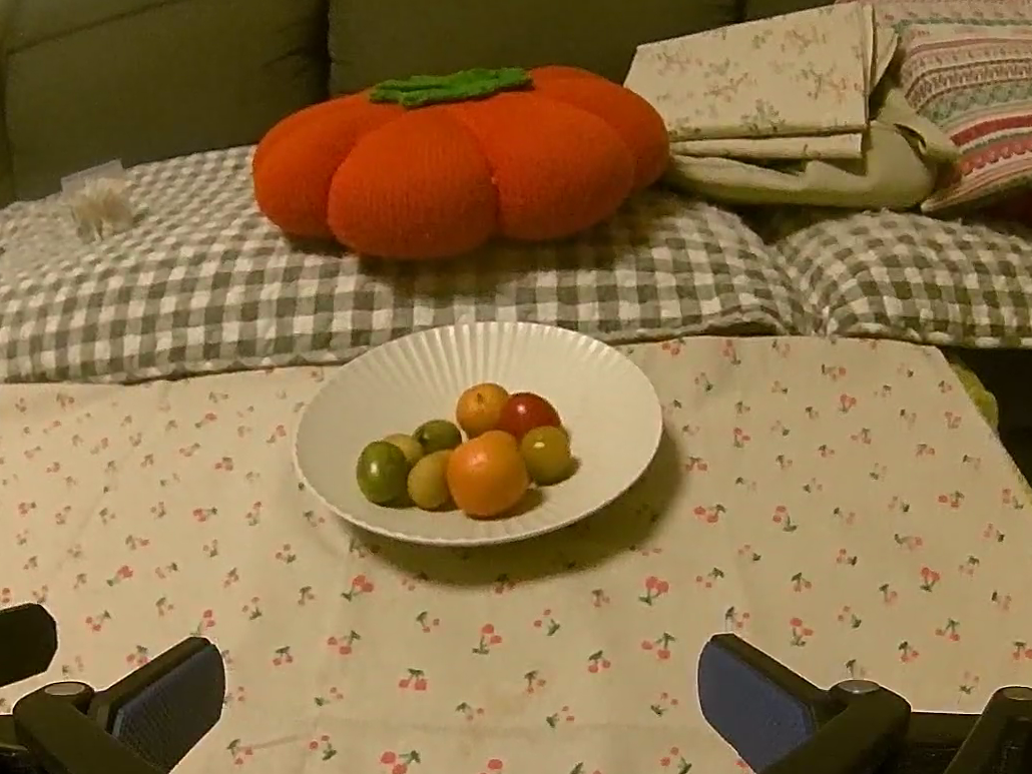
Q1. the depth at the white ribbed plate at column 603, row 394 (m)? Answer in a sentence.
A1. It's 0.45 m away.

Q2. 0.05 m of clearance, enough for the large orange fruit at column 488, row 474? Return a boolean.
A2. True

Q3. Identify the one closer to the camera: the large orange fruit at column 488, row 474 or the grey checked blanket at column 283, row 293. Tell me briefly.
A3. The large orange fruit, it seems.

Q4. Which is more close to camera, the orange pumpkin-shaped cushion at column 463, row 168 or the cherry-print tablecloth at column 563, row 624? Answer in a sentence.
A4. The cherry-print tablecloth is the nearer one.

